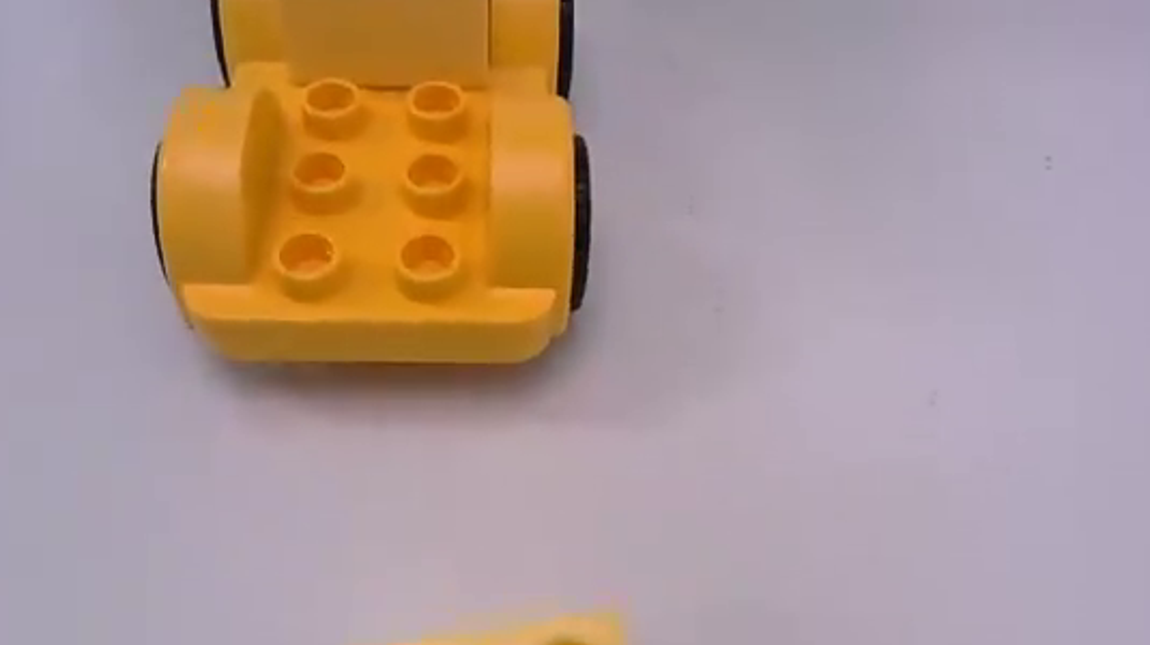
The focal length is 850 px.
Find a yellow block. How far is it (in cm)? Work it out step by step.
Location: (345, 224)
Edge pixels: (159, 211), (574, 215)
Span in the image = sqrt((574 - 159)**2 + (215 - 211)**2) = 415 px
True span ~ 5.6 cm
Depth = focal length * true span / span in the image = 850 * 5.6 / 415 = 11.5 cm
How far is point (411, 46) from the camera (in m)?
0.13
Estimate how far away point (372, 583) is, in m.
0.12
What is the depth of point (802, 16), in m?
0.19
